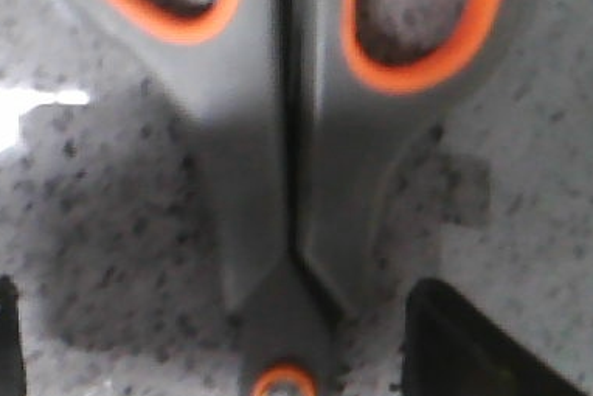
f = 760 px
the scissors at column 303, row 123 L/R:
Right
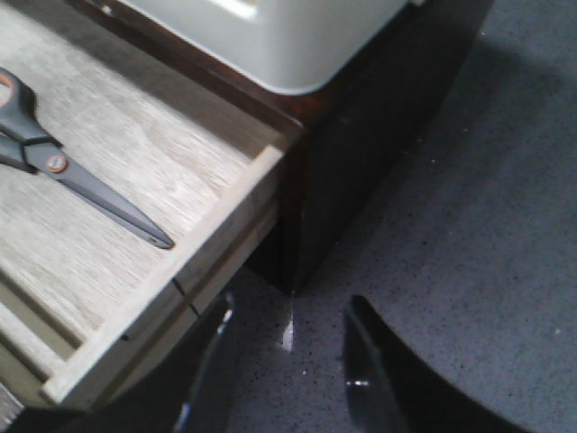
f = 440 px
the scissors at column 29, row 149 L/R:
Left
